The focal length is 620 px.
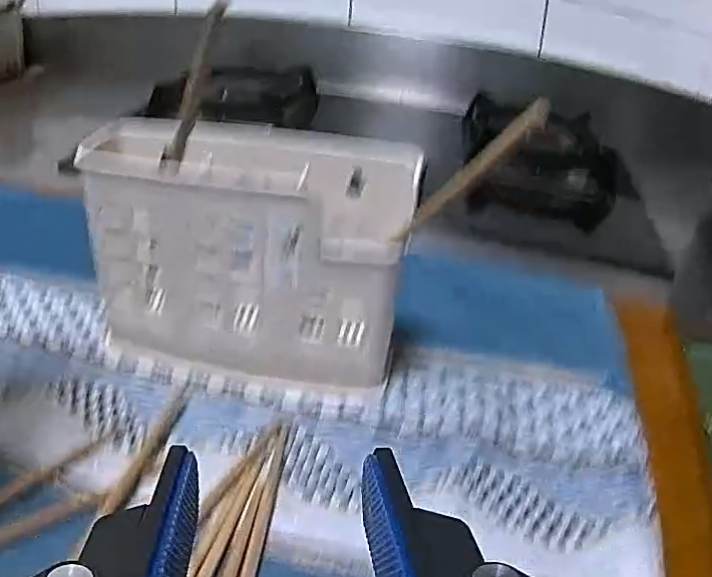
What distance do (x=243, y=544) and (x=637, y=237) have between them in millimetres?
594

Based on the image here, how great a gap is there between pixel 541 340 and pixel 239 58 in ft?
2.663

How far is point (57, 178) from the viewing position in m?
0.680

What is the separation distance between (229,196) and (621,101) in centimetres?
86.9

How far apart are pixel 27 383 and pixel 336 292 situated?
0.705 ft

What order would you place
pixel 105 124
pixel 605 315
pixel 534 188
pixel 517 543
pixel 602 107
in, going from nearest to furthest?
1. pixel 517 543
2. pixel 605 315
3. pixel 534 188
4. pixel 105 124
5. pixel 602 107

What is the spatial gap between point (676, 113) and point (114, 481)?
102.2 centimetres

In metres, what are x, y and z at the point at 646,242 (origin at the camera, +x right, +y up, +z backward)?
(0.348, 0.056, -0.680)

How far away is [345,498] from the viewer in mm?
323

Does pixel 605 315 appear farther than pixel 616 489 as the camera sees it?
Yes

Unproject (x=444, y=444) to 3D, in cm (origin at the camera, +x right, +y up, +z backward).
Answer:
(5.5, -9.3, -36.2)

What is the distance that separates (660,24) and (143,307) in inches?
37.48

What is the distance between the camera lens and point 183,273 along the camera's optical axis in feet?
1.151

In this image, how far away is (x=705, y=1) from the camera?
2.767 feet

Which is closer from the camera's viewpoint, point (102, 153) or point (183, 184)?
point (183, 184)

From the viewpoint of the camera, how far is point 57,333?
41.1 centimetres

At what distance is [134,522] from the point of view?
88mm

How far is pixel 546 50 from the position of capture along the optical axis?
37.91 inches

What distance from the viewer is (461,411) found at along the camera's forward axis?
38.7 cm

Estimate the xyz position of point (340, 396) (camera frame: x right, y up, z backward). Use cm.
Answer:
(-0.9, -6.8, -38.8)

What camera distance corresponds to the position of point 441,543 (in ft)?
0.301

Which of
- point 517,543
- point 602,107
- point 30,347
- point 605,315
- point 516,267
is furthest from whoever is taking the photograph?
point 602,107

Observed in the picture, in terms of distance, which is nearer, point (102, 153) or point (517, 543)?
point (517, 543)
